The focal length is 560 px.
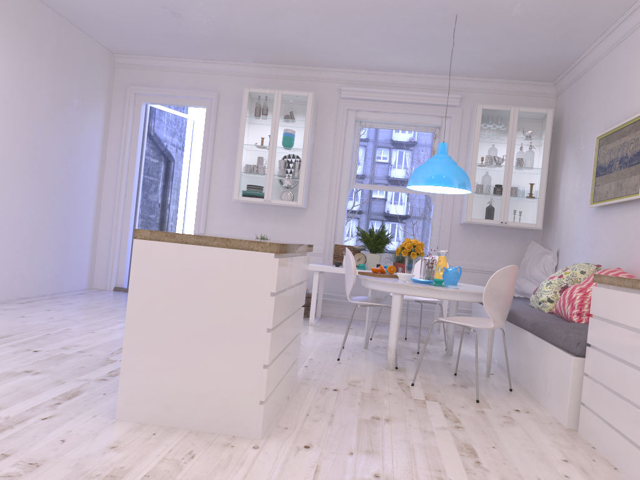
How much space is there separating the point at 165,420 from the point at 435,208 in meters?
4.74

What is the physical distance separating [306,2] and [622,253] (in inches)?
131

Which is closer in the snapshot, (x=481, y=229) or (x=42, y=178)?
(x=42, y=178)

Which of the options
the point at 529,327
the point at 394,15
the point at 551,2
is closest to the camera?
the point at 529,327

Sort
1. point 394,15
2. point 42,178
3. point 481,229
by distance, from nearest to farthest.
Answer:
point 394,15 < point 42,178 < point 481,229

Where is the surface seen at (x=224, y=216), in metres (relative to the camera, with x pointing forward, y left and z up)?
(6.78, 1.17, 0.29)

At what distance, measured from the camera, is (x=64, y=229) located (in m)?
6.21

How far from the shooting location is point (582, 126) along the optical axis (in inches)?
214

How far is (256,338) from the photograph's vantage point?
2.38 metres

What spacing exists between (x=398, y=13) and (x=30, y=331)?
3952 mm

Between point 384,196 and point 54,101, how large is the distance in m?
5.71

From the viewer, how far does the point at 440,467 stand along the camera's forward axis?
2.26 metres

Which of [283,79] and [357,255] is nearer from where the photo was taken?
[357,255]

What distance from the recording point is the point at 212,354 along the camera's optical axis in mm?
2400

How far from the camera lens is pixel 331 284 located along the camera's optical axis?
6630mm

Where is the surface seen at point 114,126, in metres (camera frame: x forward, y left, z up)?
(6.95, 2.57, 1.42)

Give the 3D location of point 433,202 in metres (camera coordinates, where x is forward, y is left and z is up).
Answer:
(6.60, -1.35, 0.45)

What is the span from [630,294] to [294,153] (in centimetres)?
434

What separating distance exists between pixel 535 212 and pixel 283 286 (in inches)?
168

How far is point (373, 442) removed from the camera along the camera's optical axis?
97.7 inches

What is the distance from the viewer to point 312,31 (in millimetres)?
5495

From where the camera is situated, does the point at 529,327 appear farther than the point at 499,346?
No

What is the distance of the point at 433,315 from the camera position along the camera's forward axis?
649cm
